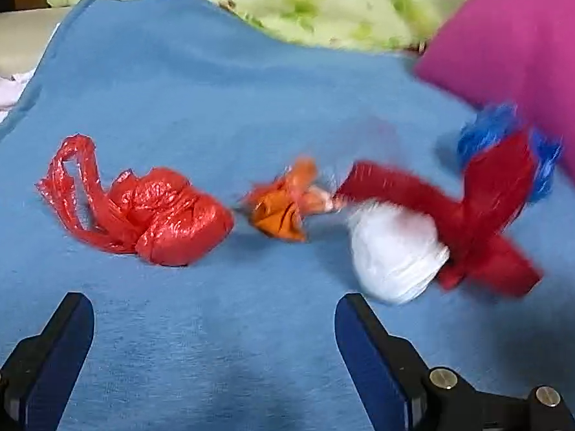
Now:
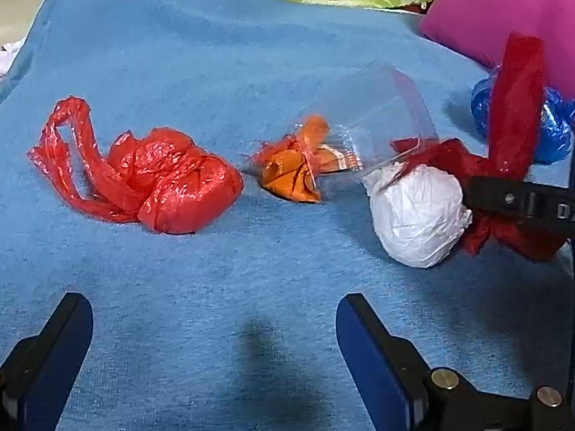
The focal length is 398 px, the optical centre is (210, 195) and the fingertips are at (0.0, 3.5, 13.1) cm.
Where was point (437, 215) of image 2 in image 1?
[414, 252]
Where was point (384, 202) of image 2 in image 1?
[364, 240]
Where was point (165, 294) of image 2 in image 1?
[157, 320]
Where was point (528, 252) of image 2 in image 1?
[503, 288]
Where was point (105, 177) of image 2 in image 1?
[106, 211]
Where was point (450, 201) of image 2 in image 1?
[427, 239]
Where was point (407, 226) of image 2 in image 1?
[385, 263]
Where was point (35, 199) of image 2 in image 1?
[41, 228]
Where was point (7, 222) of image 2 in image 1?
[12, 246]
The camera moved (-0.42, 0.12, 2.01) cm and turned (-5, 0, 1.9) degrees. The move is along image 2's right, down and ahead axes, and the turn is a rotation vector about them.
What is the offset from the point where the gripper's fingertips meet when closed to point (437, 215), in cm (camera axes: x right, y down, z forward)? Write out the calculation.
In image 1: (414, 252)
Lens distortion: too large to triangulate
Depth by eye: about 18.5 cm
Right of the camera: about 12.0 cm
Down from the camera: about 1.1 cm
From the fingertips = (right, down, depth) - fingertips = (12.0, 1.1, 18.5) - (0.0, 3.5, 13.1) = (12.0, -2.4, 5.4) cm
Between the fingers? no
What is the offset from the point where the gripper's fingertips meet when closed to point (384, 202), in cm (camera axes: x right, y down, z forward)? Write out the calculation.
In image 1: (364, 240)
Lens distortion: too large to triangulate
Depth by eye: about 20.0 cm
Right of the camera: about 9.4 cm
Down from the camera: about 0.4 cm
From the fingertips = (right, down, depth) - fingertips = (9.4, 0.4, 20.0) - (0.0, 3.5, 13.1) = (9.4, -3.1, 6.9) cm
Between the fingers? no
